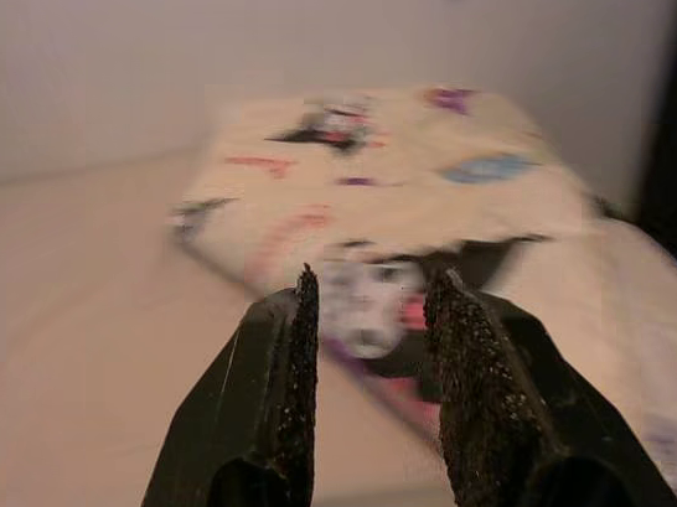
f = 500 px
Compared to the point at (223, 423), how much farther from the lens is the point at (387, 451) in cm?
40.5 cm more distance.
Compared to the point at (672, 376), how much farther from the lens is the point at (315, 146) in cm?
51.9 cm more distance.
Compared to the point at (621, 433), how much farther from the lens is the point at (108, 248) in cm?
77.3 cm more distance.
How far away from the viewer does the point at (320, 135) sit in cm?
I'd say 97.9 cm.
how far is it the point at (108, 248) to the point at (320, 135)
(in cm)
Best guess: 43.6 cm.
